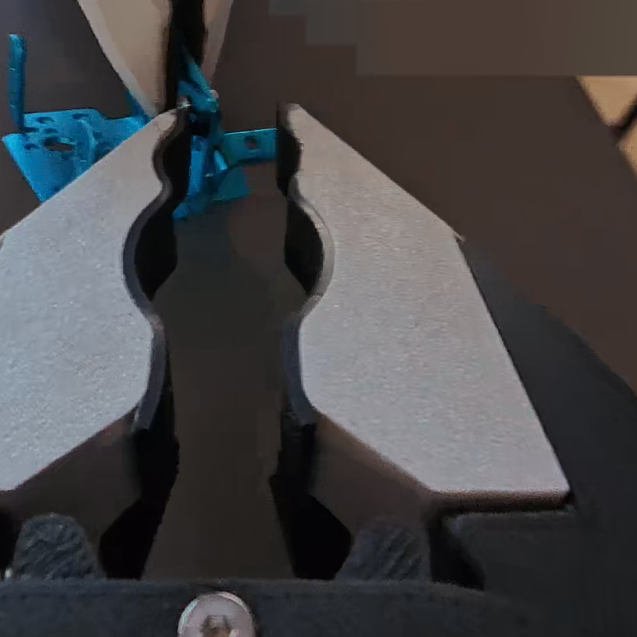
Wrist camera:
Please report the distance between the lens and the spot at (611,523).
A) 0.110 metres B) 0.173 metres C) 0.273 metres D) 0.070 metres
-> D
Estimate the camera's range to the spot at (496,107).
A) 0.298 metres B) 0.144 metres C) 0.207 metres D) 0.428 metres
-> C
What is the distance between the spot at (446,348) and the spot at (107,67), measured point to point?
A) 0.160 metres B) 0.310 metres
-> A
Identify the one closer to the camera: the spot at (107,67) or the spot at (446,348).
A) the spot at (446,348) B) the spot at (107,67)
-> A
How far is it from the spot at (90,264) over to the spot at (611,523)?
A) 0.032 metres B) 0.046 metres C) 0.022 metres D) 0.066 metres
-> D
